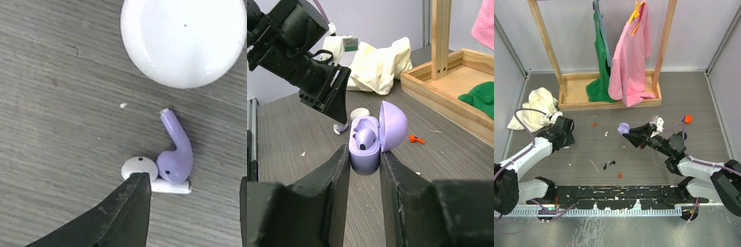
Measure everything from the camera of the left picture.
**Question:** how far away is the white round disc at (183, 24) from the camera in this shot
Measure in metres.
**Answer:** Around 0.151 metres.

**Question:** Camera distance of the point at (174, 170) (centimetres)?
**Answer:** Around 17.6 centimetres.

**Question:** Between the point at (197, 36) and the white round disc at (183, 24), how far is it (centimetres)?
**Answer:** Around 0.7 centimetres.

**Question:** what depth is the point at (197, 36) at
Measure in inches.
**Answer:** Around 6.0 inches.

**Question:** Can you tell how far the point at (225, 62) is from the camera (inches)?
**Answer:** Around 6.1 inches.

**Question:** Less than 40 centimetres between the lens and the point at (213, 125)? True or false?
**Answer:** True.

